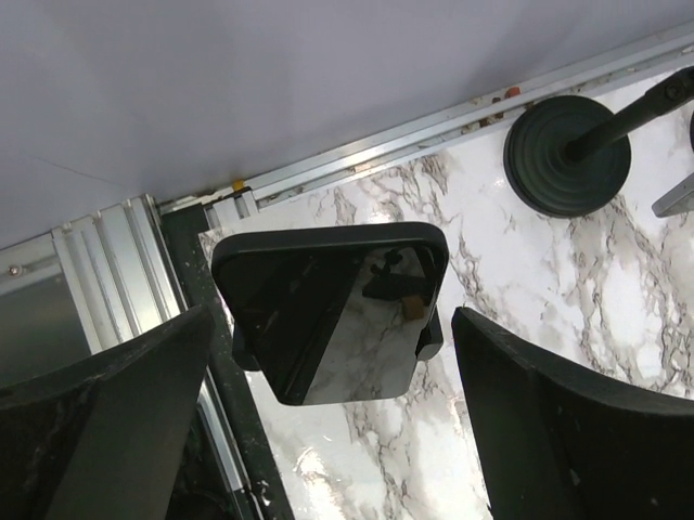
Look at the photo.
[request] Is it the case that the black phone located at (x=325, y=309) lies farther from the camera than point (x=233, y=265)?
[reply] yes
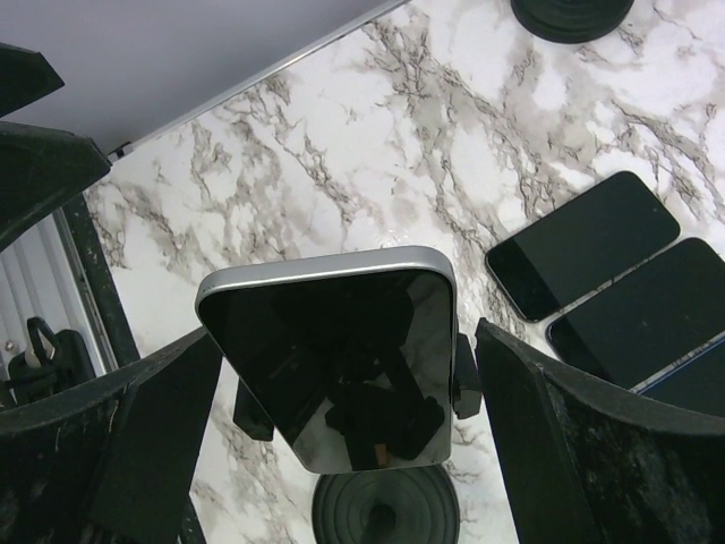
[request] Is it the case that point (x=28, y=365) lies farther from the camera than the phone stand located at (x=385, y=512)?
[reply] yes
